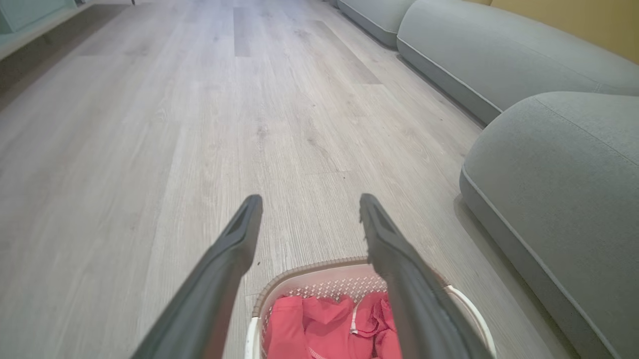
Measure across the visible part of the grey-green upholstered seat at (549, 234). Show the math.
True size ≈ 46.1 cm
Edge pixels: (549, 92), (549, 313)
Apparent size = 313 - 92 = 221 px
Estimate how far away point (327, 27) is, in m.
2.032
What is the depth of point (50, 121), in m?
0.771
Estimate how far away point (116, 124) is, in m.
0.798
